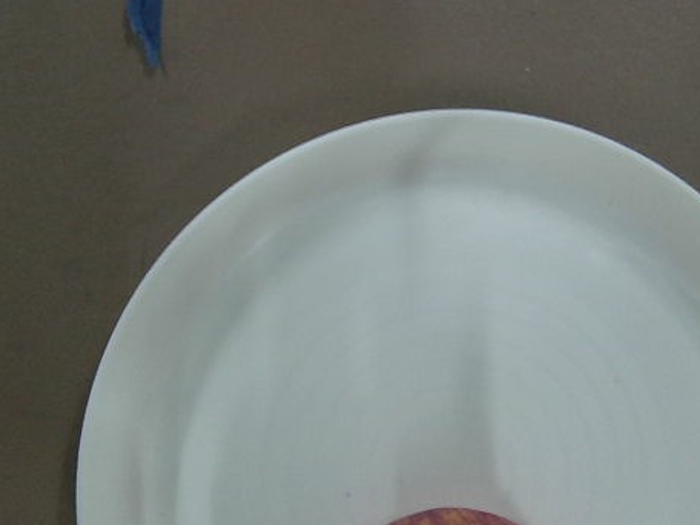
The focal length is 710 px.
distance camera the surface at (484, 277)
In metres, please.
The depth is 0.189 m.

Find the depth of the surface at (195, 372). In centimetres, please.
Around 18.4 cm.

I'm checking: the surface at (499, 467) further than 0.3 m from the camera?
No.

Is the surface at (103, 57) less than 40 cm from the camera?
Yes.

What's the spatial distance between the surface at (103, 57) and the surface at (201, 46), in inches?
About 1.0 in apart.

